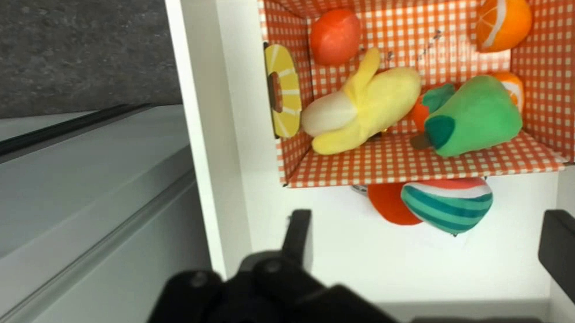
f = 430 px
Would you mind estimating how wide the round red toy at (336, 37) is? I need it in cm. ~5.0 cm
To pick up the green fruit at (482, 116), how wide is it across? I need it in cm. ~7.7 cm
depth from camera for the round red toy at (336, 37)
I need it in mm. ~408 mm
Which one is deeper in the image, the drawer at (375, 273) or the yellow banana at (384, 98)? The drawer
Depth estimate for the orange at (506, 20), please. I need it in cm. ~39.0 cm
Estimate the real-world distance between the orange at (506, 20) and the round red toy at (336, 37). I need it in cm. ~15.7 cm
